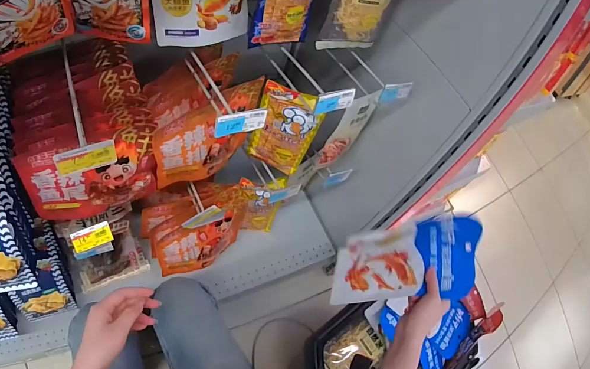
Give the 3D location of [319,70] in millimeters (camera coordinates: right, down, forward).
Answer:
(81, -318, 994)

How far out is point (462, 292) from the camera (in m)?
0.490

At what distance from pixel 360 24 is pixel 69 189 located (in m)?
0.630

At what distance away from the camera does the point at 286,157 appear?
0.837m

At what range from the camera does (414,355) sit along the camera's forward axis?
44.0cm

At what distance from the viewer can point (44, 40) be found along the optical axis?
47.3 centimetres

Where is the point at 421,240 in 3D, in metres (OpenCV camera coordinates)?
(0.212, 0.088, 0.566)

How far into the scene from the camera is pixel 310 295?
3.692ft

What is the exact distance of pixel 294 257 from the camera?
1105 millimetres

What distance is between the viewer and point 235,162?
1165 mm

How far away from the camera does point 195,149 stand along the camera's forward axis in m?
0.668

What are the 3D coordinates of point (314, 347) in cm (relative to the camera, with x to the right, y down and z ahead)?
(5.7, 34.0, 71.9)

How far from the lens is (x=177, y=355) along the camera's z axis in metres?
0.539
